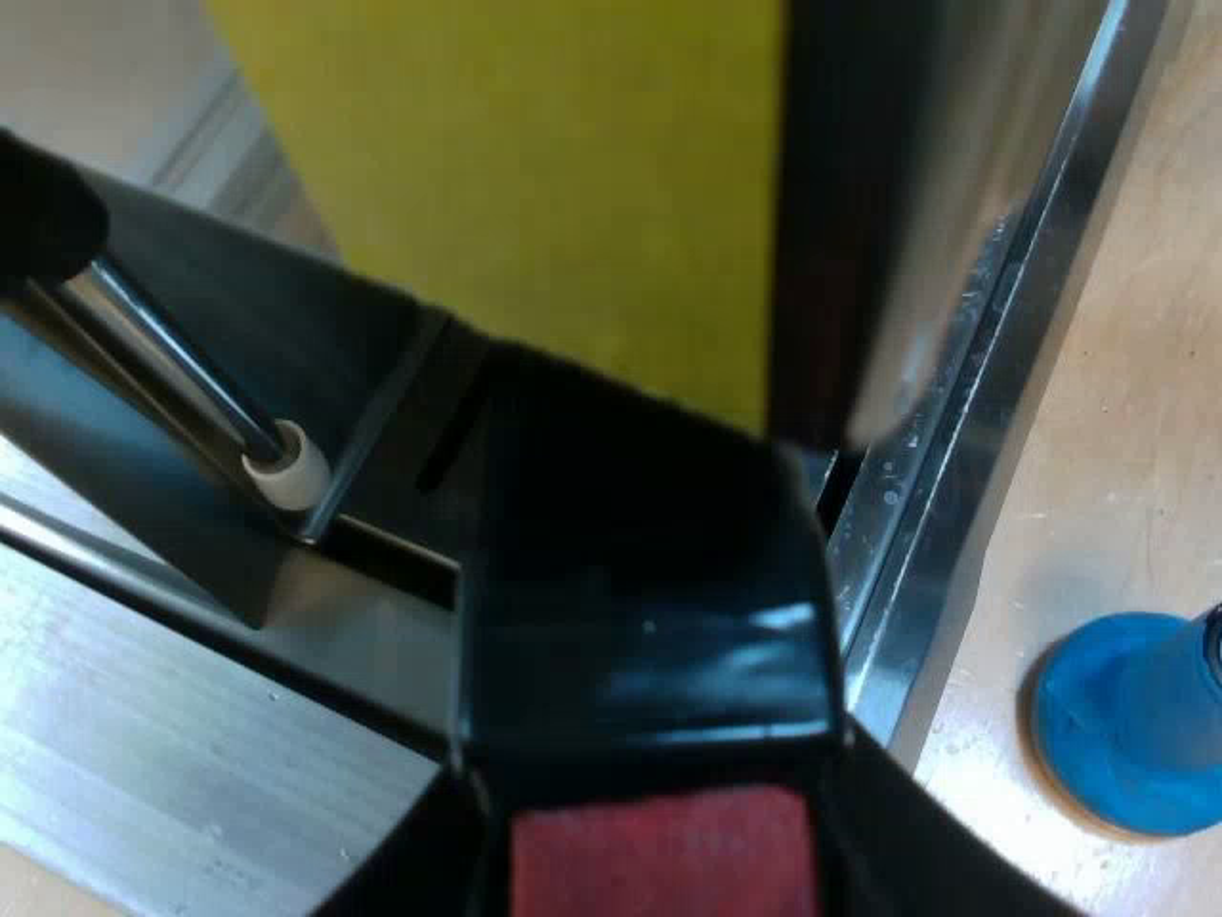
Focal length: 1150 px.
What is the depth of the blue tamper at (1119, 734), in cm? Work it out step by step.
True span ≈ 5.0 cm
Edges: (1119, 614), (1119, 831)
Span in the image = 831 − 614 = 217 px
Depth = focal length × true span / span in the image = 1150 × 5.0 / 217 = 26.5 cm
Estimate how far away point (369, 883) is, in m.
0.078
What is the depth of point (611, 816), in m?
0.083
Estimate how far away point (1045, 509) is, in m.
0.299
